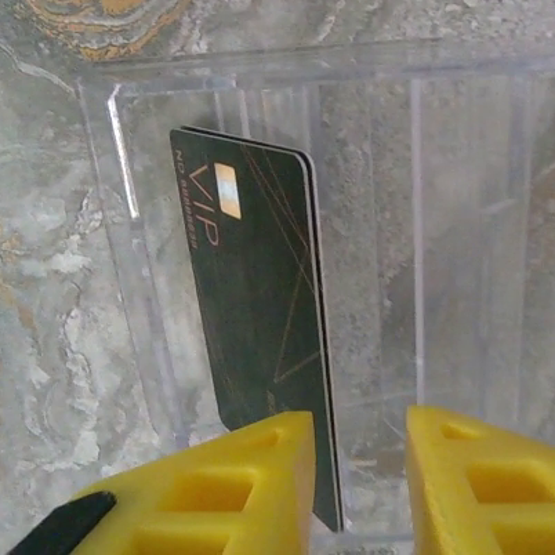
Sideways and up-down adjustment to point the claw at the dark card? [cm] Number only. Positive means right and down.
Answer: [-2.2, -3.2]
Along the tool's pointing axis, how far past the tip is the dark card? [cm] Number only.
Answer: 3.0
